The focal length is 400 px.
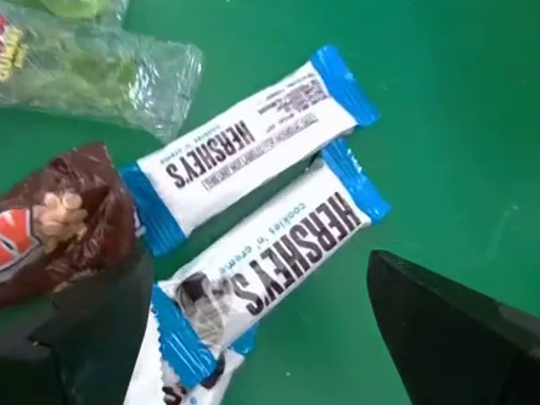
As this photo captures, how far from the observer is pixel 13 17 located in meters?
0.12

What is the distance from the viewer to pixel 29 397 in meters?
0.05

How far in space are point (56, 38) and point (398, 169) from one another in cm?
13.1

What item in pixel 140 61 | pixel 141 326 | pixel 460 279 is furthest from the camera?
pixel 460 279

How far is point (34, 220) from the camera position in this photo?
97mm

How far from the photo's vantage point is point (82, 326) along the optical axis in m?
0.06

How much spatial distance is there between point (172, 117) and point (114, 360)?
0.09 meters

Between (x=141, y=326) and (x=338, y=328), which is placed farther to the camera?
(x=338, y=328)

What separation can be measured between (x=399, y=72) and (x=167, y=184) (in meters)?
0.10

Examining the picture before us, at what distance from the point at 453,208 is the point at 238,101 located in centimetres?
9.3

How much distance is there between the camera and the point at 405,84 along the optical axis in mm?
164

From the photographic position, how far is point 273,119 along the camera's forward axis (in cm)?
13.6

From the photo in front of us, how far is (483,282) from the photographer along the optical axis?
16.2 centimetres

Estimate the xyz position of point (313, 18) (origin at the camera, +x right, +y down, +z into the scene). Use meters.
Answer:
(0.016, -0.072, 0.157)

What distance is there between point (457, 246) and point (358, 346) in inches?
2.20

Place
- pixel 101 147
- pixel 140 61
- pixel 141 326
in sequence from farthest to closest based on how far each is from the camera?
pixel 140 61, pixel 101 147, pixel 141 326

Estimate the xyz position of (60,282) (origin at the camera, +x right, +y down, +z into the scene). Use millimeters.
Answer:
(-60, 23, 106)

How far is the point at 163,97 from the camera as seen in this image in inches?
5.28

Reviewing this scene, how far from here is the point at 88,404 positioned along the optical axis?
64 mm

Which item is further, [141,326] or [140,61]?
[140,61]

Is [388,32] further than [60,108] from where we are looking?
Yes

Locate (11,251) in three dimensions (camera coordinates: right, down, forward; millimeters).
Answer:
(-67, 13, 95)
